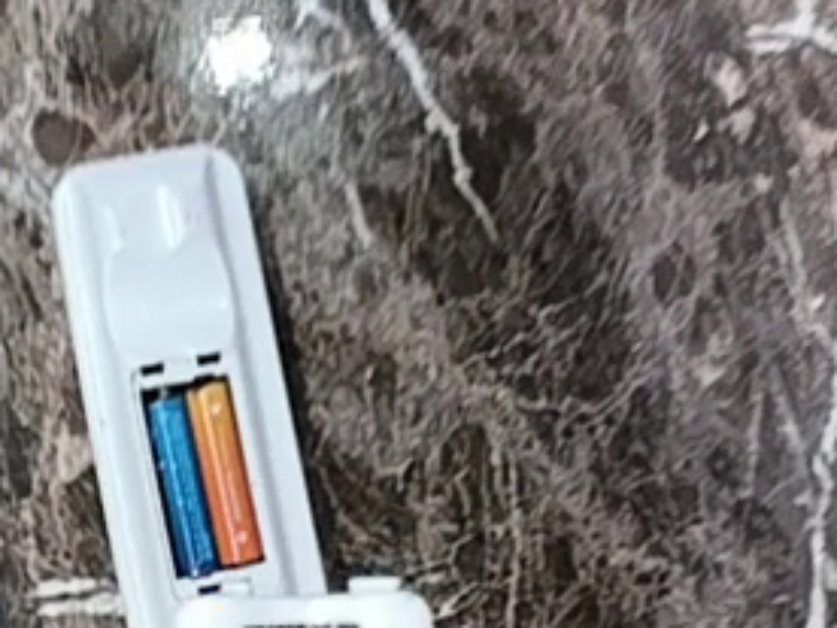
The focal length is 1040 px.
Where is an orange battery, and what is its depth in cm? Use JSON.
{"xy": [216, 432], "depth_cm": 24.4}
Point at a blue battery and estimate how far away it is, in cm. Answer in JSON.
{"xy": [195, 553], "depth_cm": 24.1}
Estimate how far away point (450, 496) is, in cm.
26.9
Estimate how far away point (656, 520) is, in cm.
27.6
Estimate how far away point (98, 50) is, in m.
0.268
